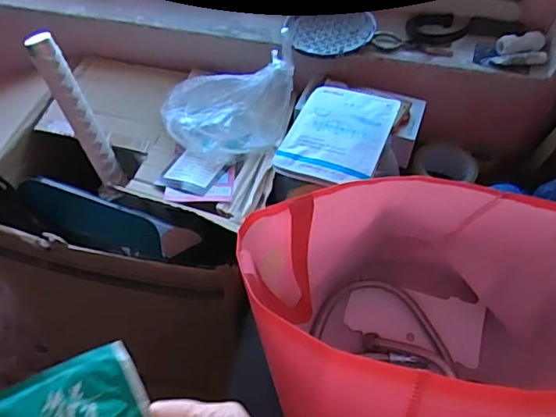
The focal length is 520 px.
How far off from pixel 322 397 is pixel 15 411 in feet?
0.78

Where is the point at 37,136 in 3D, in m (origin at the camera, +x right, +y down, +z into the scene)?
(-0.377, -0.113, 0.815)

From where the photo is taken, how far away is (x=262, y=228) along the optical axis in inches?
19.70

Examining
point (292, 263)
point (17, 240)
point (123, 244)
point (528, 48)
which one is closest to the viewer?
point (292, 263)

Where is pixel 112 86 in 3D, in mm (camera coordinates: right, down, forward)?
(-281, -208, 888)

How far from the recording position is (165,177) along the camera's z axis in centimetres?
72.4

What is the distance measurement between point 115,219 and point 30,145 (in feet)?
0.68

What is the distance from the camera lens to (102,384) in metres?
0.32

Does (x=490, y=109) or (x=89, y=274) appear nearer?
(x=89, y=274)

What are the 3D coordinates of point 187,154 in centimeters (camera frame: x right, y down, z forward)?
(-13.0, -7.8, 74.5)

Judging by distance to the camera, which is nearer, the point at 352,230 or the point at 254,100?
the point at 352,230

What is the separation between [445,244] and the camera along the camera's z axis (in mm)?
662

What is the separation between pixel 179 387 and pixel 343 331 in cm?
30.3

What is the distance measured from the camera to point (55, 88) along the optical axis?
69.6 centimetres

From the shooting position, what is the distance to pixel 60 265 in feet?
2.22

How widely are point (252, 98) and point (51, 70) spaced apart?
269 mm

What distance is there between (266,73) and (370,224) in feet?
0.94

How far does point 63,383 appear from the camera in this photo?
30.5cm

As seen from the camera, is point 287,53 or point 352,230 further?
point 287,53

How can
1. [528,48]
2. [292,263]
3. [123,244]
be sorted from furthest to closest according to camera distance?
[528,48] > [123,244] > [292,263]

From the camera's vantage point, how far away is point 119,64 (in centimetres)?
89.6

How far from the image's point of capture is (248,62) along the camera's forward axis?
0.92 metres

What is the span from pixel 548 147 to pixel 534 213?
281 millimetres
